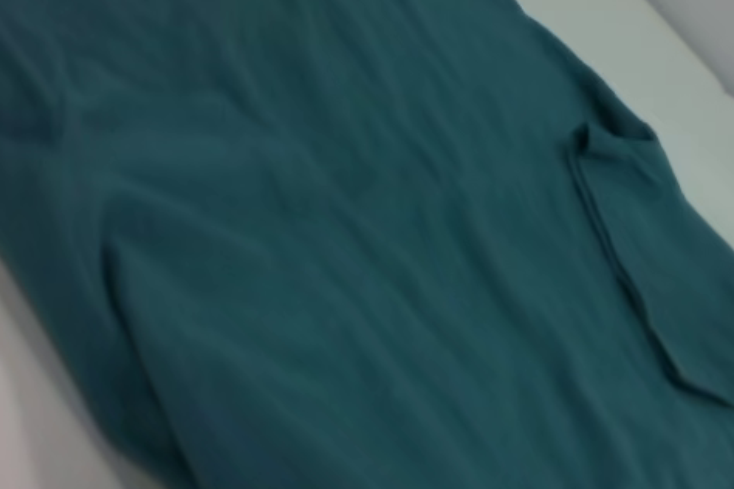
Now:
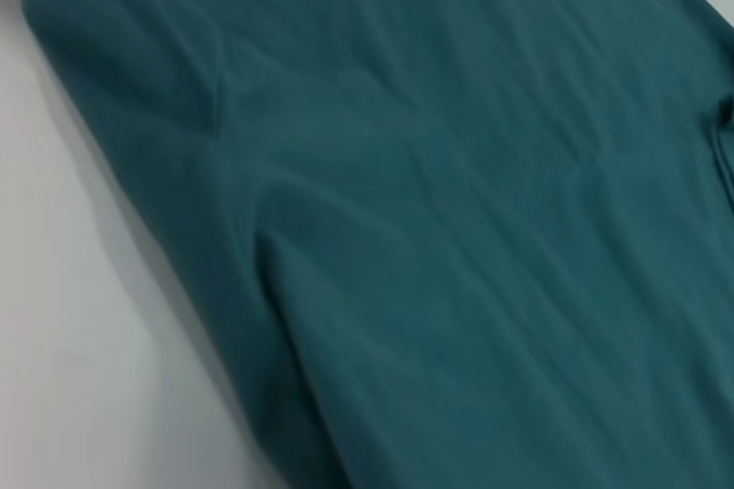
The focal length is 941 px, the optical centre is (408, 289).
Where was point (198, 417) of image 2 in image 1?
[35, 420]
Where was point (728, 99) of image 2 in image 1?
[583, 128]
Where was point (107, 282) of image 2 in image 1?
out of view
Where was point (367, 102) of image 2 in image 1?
[222, 123]
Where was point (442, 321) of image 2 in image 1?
[299, 326]
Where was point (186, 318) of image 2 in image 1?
[23, 324]
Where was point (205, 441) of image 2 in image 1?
[41, 444]
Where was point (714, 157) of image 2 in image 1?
[573, 180]
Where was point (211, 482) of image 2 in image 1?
[47, 484]
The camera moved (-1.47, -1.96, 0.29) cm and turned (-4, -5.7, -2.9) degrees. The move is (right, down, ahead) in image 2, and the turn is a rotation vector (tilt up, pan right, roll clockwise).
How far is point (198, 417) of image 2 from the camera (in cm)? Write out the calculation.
Same point in image 1: (35, 420)
Lens distortion: small
With the camera's turn undone = (35, 420) rotated by (4, 5.7, 2.9) degrees = (137, 334)
Parallax in y = 334 - 417 = -83 px
Pixels from centre = 334 - 289 = 45 px
Depth = (focal length * move down - pixels from centre * move ahead) / parallax = (941 * (-1.96) - 45 * 0.29) / (-83) = (-1844.36 - 13.05) / (-83) = -1857.41 / (-83) = 22.4 cm
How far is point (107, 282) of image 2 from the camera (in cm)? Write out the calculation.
Same point in image 1: out of view, so can't triangulate
Depth by eye ≈ 23.3 cm
